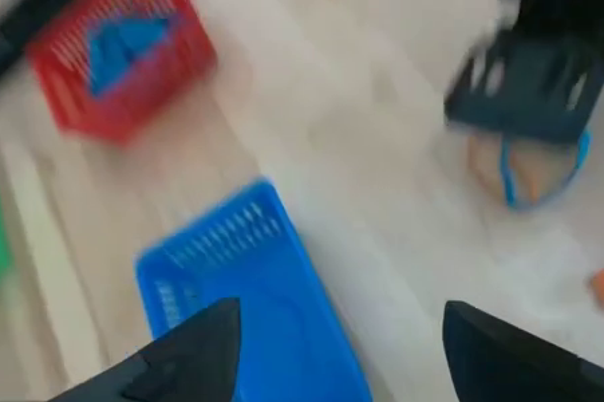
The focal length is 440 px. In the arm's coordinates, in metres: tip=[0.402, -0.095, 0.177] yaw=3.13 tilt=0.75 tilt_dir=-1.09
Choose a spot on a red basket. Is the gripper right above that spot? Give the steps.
Red basket: pixel (109, 115)
Going straight down, the gripper lands at: (440, 346)
Gap right in the picture ≈ -0.244 m
Gap up in the picture ≈ 0.188 m
Picture right, in the arm's axes = (cos(yaw), sin(yaw)) = (cos(3.13), sin(3.13)) = (-1.000, 0.012)
Picture up, in the arm's axes = (-sin(yaw), cos(yaw)) = (-0.012, -1.000)
Move = gap right × picture right + gap up × picture up = -0.244 × (-1.000, 0.012) + 0.188 × (-0.012, -1.000) = (0.242, -0.191) m
Target = tip + move = (0.402, -0.095) + (0.242, -0.191) = (0.644, -0.286) m
Length of the move = √(0.242² + (-0.191)²) = 0.308 m
Lined up (within 0.02 m)? 0.308 ≥ 0.02, so no
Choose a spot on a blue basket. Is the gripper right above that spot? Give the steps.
Blue basket: pixel (237, 256)
Going straight down, the gripper lands at: (440, 346)
Gap right in the picture ≈ -0.141 m
Gap up in the picture ≈ 0.067 m
Picture right, in the arm's axes = (cos(yaw), sin(yaw)) = (cos(3.13), sin(3.13)) = (-1.000, 0.012)
Picture up, in the arm's axes = (-sin(yaw), cos(yaw)) = (-0.012, -1.000)
Move = gap right × picture right + gap up × picture up = -0.141 × (-1.000, 0.012) + 0.067 × (-0.012, -1.000) = (0.140, -0.069) m
Target = tip + move = (0.402, -0.095) + (0.140, -0.069) = (0.542, -0.164) m
Length of the move = √(0.140² + (-0.069)²) = 0.156 m
Lined up (within 0.02 m)? 0.156 ≥ 0.02, so no
